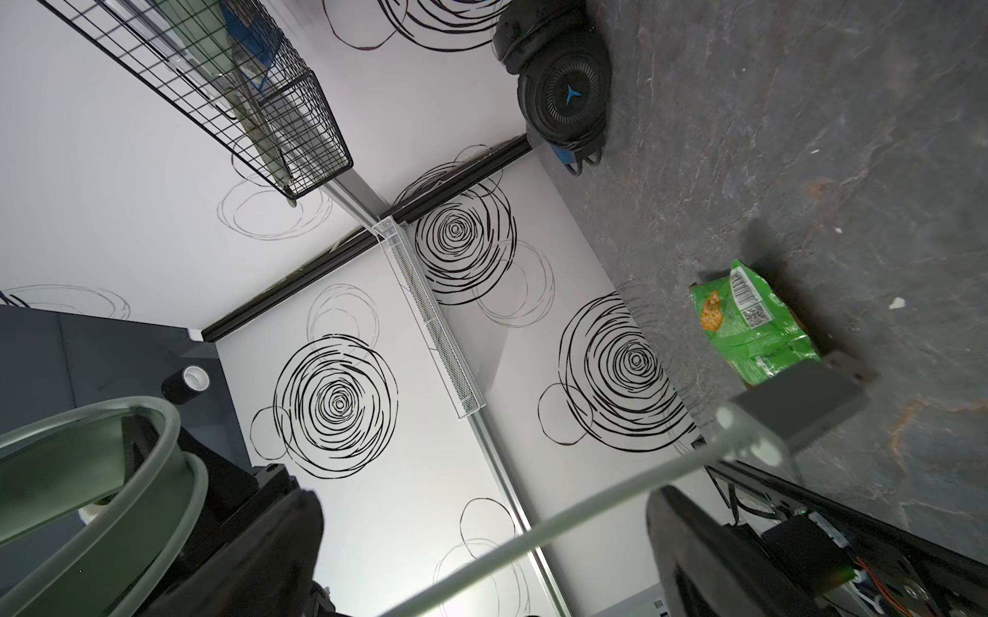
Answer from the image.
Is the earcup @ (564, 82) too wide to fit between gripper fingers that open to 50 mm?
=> Yes
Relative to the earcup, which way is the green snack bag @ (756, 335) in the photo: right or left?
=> Right
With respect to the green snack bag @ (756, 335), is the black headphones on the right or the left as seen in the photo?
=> Left
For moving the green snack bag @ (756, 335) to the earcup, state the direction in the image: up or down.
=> Up
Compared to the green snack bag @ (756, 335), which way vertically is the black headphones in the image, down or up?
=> Up
